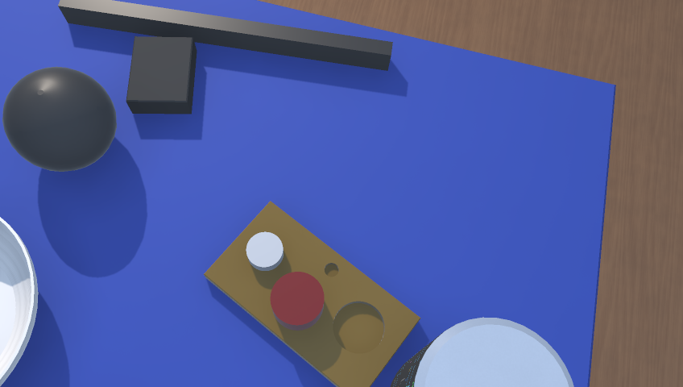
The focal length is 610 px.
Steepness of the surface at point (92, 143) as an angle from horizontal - 77°
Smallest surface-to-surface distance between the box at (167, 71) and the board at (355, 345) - 9 cm
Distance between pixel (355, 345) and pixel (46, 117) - 23 cm
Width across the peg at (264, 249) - 2 cm
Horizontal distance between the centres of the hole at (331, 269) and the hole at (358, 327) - 4 cm
